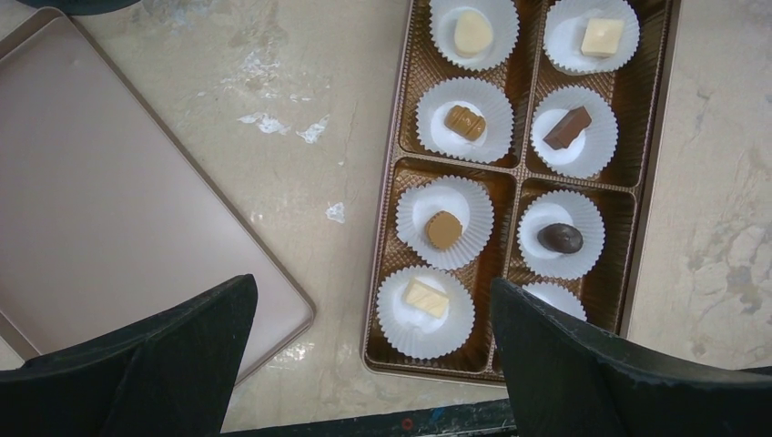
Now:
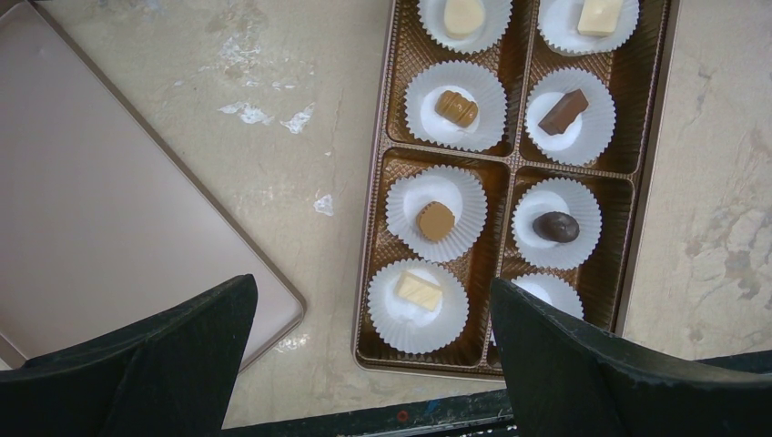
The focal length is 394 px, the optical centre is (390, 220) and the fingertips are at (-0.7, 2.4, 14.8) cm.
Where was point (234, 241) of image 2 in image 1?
[248, 245]
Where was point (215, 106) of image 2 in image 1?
[235, 115]
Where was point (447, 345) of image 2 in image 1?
[453, 351]
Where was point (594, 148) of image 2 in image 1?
[598, 163]
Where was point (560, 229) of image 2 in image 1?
[564, 241]
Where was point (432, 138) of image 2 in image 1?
[442, 150]
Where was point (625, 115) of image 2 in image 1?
[627, 131]
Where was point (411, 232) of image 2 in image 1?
[420, 240]
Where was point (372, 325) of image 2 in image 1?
[380, 330]
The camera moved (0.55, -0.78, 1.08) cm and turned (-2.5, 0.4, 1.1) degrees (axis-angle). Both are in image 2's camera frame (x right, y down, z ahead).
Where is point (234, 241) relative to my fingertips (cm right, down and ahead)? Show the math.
Same point in image 1: (248, 245)
Lens distortion: small
With the camera's turn undone = (248, 245) rotated by (2.5, -0.4, -1.1) degrees = (246, 231)
Parallax in x = 246 - 234 = 12 px
Pixels from centre = 246 - 390 = -144 px
Depth = (focal length * move right - pixels from centre * move ahead) / parallax = (394 * 0.55 - (-144) * 1.08) / 12 = (216.7 - (-155.52)) / 12 = 372.22 / 12 = 31.0 cm
Right of the camera = (x - centre x) * depth / focal length = (234 - 390) * 31.0 / 394 = -12.3 cm
Down from the camera = (y - centre y) * depth / focal length = (241 - 220) * 31.0 / 394 = 1.7 cm
From the fingertips = (right, down, depth) - fingertips = (-12.3, 1.7, 31.0) - (-0.7, 2.4, 14.8) = (-11.6, -0.7, 16.2) cm
Between the fingers? no
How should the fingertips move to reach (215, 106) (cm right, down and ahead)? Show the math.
Same point in image 1: (235, 115)
Lens distortion: small
With the camera's turn undone = (235, 115) rotated by (2.5, -0.4, -1.1) degrees = (228, 99)
Parallax in x = 228 - 215 = 13 px
Pixels from centre = 228 - 390 = -162 px
Depth = (focal length * move right - pixels from centre * move ahead) / parallax = (394 * 0.55 - (-162) * 1.08) / 13 = (216.7 - (-174.96)) / 13 = 391.66 / 13 = 30.1 cm
Right of the camera ≈ -13.6 cm
Down from the camera ≈ -8.8 cm
From the fingertips = (right, down, depth) - fingertips = (-13.6, -8.8, 30.1) - (-0.7, 2.4, 14.8) = (-12.9, -11.2, 15.3) cm
Between the fingers? no
